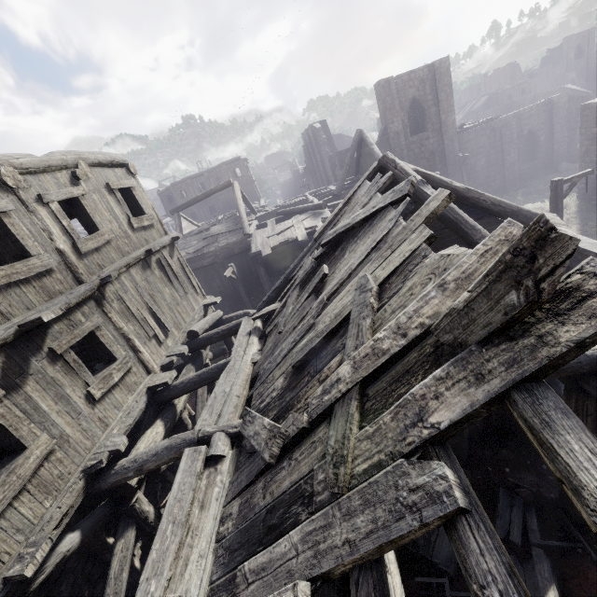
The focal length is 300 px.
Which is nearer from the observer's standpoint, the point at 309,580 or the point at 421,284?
the point at 309,580

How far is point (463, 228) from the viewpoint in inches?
245

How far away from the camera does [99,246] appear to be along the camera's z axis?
25.3 feet

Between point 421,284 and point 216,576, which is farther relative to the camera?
point 216,576

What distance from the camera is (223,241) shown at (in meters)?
18.5

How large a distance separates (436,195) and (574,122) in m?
36.4

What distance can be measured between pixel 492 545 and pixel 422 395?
83 cm

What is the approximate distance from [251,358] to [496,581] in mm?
6029

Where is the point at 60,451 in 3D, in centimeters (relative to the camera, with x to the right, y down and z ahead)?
(-421, 271, 527)

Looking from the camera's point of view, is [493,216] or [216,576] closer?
[216,576]

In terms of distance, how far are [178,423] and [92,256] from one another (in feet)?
15.9

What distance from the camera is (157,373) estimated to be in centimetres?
802

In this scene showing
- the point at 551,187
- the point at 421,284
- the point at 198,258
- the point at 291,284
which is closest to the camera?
the point at 421,284

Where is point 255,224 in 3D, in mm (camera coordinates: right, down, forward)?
(-3040, -5198, 20922)

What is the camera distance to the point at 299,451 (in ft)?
10.2

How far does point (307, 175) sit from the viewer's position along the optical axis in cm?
5044

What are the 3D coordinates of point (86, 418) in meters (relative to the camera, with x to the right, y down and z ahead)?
(-4.20, 2.37, 5.91)

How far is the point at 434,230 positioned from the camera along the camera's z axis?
8.12 m

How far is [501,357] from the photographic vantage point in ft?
5.74

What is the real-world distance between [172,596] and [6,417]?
3.77 meters

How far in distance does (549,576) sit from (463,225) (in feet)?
22.8

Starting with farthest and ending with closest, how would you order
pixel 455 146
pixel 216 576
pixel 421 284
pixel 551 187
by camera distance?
pixel 455 146 > pixel 551 187 > pixel 216 576 > pixel 421 284

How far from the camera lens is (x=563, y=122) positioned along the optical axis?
1057 inches
